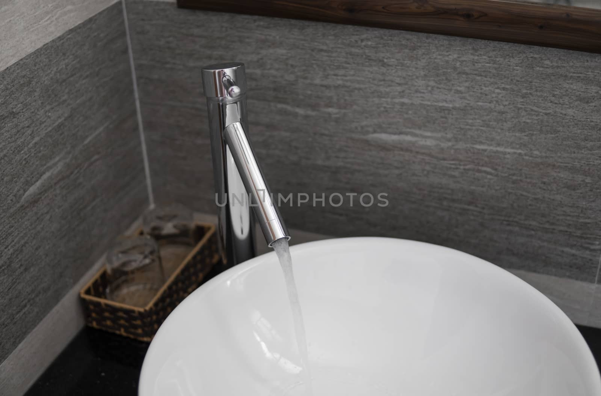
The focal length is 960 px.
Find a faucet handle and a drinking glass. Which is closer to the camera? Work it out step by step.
Faucet handle: pixel (224, 80), depth ≈ 112.3 cm
Drinking glass: pixel (134, 271), depth ≈ 135.2 cm
Compare the depths: 112.3 < 135.2
Closer to the camera: faucet handle
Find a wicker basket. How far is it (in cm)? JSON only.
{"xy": [162, 298], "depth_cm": 131.0}
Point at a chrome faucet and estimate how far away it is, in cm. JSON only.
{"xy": [237, 167], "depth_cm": 113.0}
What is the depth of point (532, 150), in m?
1.238
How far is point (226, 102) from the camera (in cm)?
113.7
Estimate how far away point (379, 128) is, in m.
1.295
